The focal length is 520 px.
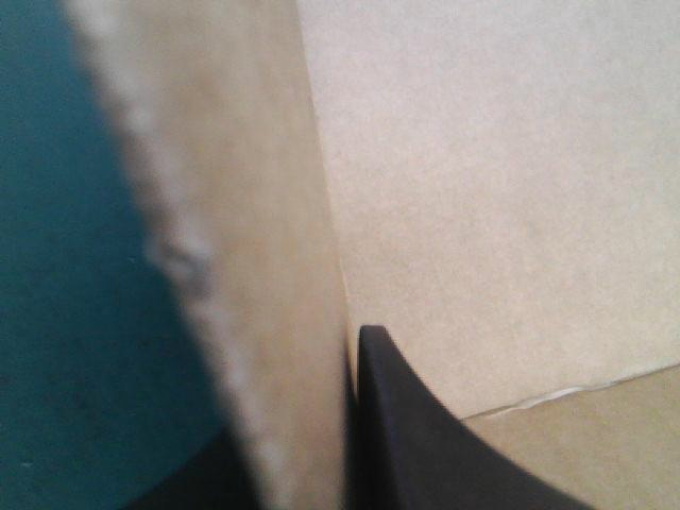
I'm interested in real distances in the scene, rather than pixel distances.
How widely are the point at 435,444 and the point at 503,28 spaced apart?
11.7cm

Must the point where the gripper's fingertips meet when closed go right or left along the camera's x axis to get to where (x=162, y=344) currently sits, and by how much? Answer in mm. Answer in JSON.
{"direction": "left", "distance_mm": 52}

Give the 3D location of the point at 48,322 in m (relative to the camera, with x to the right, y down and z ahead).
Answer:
(-0.080, 0.026, 0.148)

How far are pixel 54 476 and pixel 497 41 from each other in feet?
0.594

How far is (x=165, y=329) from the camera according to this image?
153 millimetres

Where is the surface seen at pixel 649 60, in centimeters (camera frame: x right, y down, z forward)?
(9.1, -4.9, 15.4)

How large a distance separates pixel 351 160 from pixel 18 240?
0.092 metres

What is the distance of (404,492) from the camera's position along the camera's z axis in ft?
0.197

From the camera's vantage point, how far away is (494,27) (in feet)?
0.477

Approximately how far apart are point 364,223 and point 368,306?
2.6 centimetres

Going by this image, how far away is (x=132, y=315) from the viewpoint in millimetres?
151

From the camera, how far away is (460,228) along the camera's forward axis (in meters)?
0.158

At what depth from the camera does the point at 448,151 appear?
15.2 centimetres

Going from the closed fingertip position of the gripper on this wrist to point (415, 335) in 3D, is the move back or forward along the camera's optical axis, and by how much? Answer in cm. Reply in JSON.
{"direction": "forward", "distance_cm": 4.5}

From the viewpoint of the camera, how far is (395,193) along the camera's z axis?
0.501 ft

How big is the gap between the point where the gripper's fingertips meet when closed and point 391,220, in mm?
51

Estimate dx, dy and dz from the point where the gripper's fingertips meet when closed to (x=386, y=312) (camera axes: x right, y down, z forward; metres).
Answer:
(0.014, -0.006, 0.042)

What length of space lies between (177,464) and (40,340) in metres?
0.056

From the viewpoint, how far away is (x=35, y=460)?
0.517ft

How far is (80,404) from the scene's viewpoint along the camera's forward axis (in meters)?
0.155

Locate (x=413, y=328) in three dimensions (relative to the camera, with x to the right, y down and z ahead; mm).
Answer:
(24, 31, 164)
